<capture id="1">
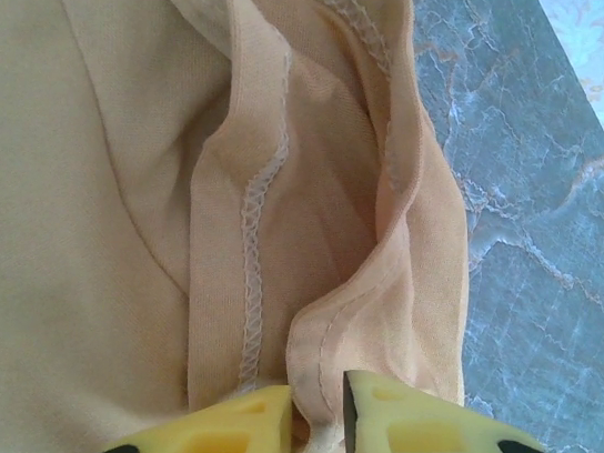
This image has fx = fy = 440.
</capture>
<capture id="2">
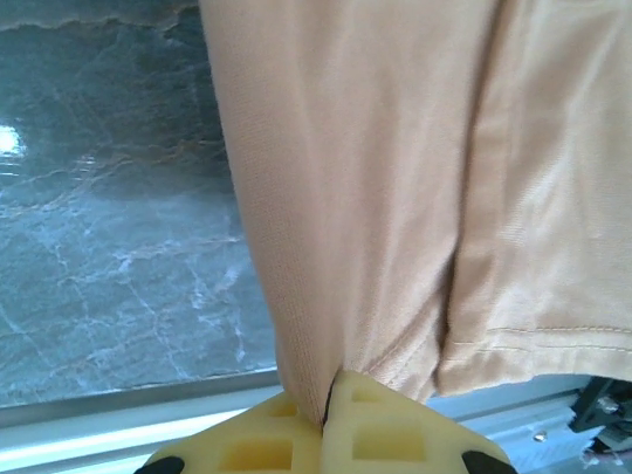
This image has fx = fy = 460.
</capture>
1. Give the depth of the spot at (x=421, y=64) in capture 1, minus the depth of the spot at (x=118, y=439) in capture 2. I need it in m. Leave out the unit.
-0.044
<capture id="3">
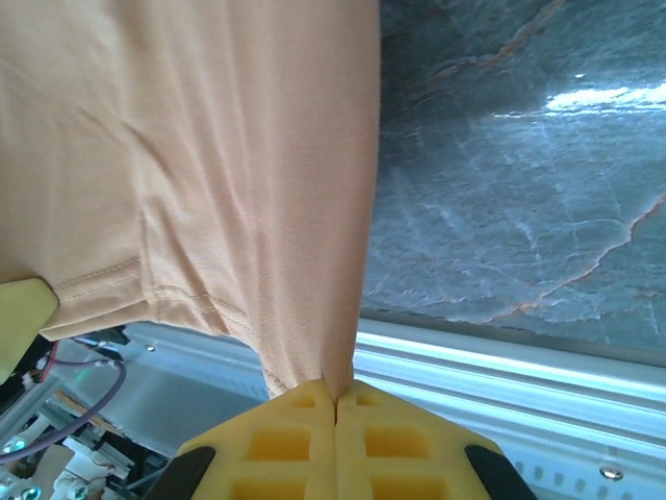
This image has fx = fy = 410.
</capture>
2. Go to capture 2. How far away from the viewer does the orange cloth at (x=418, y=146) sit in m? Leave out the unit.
0.152
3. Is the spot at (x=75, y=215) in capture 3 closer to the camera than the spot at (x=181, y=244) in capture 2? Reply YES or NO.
NO
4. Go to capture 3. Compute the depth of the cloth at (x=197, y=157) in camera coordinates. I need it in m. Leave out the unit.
0.159
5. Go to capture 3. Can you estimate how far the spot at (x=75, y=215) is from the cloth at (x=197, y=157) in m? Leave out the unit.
0.071
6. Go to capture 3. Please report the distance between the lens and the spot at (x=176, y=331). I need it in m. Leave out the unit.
0.326
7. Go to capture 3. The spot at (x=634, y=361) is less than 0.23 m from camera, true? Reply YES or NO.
YES
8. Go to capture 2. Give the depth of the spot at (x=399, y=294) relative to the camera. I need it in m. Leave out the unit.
0.179
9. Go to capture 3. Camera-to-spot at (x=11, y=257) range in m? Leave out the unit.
0.173
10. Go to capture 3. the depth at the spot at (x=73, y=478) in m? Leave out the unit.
1.088
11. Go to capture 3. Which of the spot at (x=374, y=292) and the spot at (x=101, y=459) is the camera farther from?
spot at (x=101, y=459)
